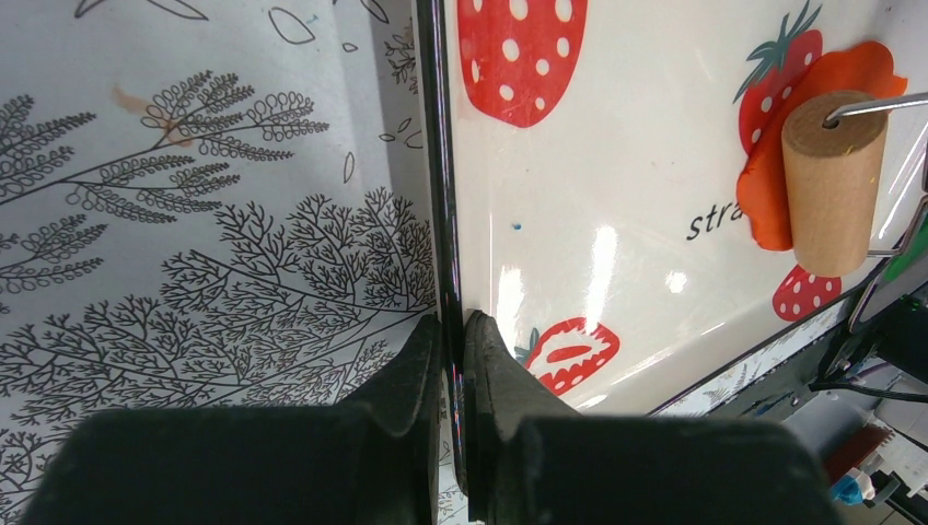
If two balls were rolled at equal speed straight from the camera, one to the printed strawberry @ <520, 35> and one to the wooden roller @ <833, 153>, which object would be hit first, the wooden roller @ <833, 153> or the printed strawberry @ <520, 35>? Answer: the printed strawberry
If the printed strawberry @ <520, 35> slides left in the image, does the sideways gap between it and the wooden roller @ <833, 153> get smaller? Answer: no
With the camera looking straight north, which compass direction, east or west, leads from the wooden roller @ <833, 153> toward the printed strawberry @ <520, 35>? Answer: west
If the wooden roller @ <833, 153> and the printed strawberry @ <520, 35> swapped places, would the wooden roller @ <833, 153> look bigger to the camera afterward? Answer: yes
